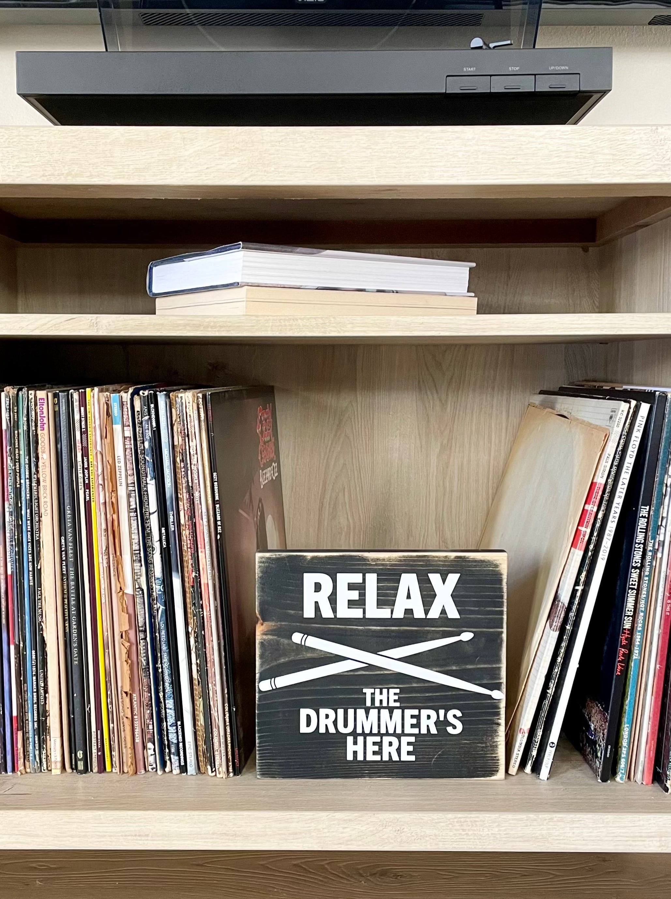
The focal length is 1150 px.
d(the distressed black wood panel near <377, 635>, the hardcover book with white pages near <306, 270>) (inches): 11.9
distance camera to the metallica spine near <177, 577> (inches): 37.0
less depth (the spot at pixel <39, 3> vs the hardcover book with white pages): hardcover book with white pages
depth to the distressed black wood panel (inches): 36.8
the spot at pixel <27, 532> camera range (inches): 37.1
